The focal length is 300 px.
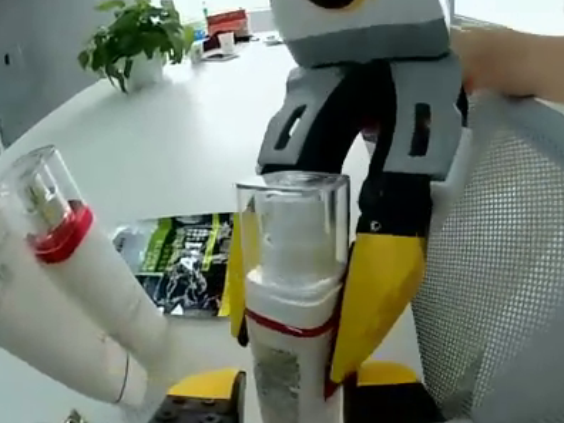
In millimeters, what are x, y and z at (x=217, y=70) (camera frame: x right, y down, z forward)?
(-205, -448, 864)

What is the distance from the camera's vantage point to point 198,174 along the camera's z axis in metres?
0.384

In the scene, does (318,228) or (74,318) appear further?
(74,318)

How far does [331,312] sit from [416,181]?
0.048 meters

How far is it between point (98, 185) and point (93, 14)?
2.484 meters

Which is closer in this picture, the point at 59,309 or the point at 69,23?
the point at 59,309

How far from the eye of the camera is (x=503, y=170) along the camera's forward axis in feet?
0.576

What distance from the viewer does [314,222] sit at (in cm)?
7.7

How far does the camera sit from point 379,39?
105 mm

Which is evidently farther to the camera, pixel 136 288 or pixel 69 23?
pixel 69 23

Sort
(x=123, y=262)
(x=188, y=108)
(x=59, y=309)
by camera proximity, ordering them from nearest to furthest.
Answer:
(x=59, y=309) → (x=123, y=262) → (x=188, y=108)

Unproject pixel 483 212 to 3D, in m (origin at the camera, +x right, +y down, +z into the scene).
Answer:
(0.150, 0.000, 0.188)

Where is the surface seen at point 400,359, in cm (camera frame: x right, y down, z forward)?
(8.4, 10.3, 18.0)

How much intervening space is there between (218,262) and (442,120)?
0.720 ft

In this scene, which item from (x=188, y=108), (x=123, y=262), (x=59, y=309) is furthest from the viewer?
(x=188, y=108)

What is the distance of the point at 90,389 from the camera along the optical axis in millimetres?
123

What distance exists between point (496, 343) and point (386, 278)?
15.6 centimetres

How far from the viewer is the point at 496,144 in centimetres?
18.2

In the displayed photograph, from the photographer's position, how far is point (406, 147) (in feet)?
0.312

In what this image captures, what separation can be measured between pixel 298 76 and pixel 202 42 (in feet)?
3.822

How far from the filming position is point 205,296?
9.31 inches

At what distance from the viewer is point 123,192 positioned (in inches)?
14.75

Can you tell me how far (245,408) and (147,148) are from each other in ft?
1.439
